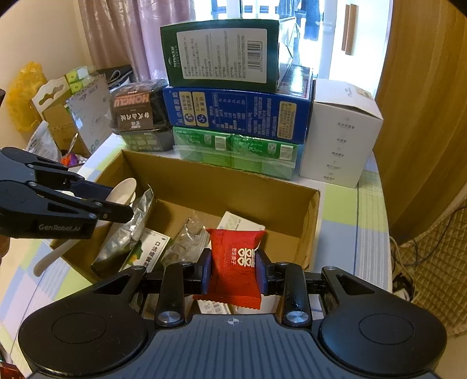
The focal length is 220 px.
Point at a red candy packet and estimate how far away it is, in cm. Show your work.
Location: (236, 262)
Endpoints: (227, 303), (240, 230)
Apparent size = √((240 − 227)² + (303 − 230)²) = 74 px
True size ≈ 4.9 cm
Depth = focal length × true size / apparent size = 220 × 4.9 / 74 = 14.6 cm
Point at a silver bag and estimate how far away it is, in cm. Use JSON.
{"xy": [128, 230], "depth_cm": 33.4}
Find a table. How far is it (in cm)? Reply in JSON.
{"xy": [364, 221], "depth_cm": 37.6}
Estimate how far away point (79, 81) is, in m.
0.97
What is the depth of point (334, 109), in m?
0.31
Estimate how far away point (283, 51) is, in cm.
29.1
